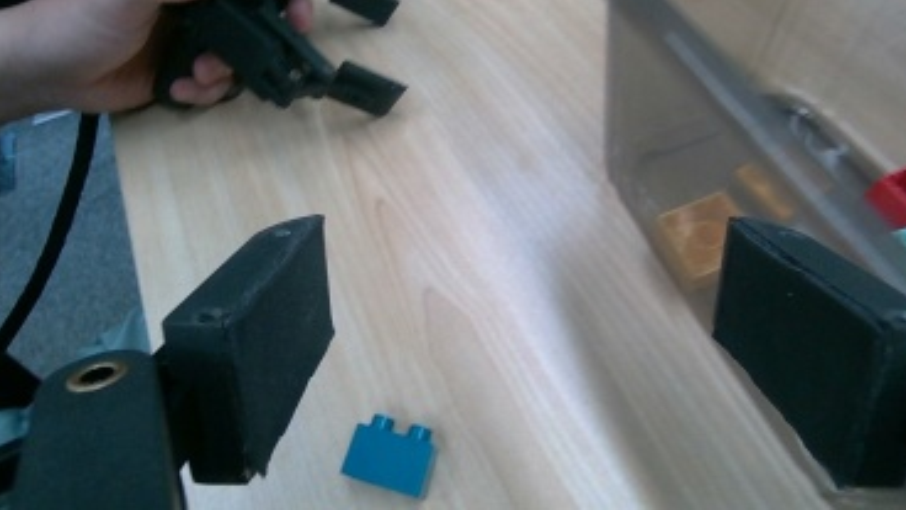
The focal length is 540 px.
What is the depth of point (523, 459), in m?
0.211
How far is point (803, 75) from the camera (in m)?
0.283
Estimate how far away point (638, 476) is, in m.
0.203
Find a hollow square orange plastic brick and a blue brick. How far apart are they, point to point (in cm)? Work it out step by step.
Hollow square orange plastic brick: pixel (693, 225), depth ≈ 20.0 cm
Blue brick: pixel (387, 461), depth ≈ 20.1 cm
Gap across the image ≈ 14.5 cm
Depth gap = 20.1 − 20.0 = 0.1 cm
Total distance = √(gap across the image² + depth gap²) = √(14.5² + 0.1²) = 14.5 cm
